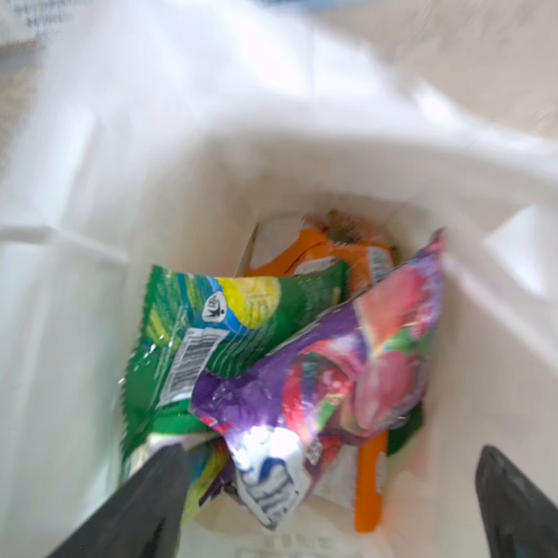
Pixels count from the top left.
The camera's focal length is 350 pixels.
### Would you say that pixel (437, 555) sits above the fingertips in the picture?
no

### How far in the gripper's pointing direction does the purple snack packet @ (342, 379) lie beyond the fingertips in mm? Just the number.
54

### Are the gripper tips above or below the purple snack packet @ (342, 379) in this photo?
below

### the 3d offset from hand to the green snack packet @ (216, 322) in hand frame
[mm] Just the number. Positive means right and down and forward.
(-40, -10, +49)

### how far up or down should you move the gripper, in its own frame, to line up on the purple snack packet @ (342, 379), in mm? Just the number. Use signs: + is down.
+22

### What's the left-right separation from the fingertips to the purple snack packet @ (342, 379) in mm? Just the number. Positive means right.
+8

